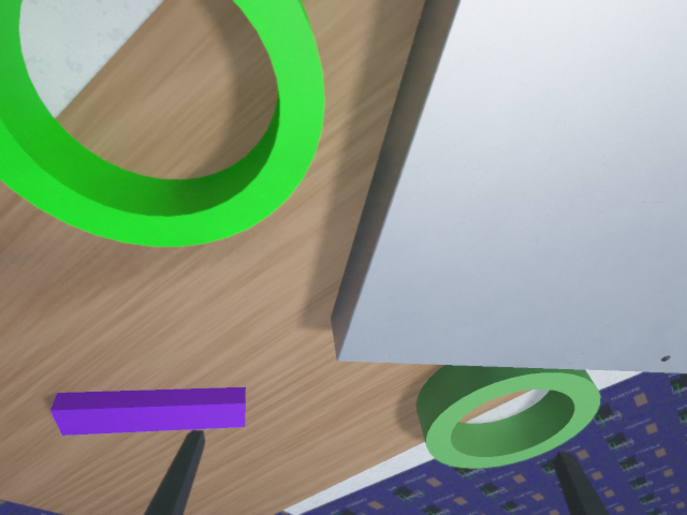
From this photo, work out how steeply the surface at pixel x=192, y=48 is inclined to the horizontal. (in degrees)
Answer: 0
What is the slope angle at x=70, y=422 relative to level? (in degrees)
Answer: 0
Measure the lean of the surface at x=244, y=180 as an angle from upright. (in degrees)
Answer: 1
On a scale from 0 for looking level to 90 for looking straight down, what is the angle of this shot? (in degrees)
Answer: 49
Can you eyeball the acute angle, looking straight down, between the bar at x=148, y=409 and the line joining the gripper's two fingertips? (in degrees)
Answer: 6
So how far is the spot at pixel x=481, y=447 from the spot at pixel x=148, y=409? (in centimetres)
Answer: 21
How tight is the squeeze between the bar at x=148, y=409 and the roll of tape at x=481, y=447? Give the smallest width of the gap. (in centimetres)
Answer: 11
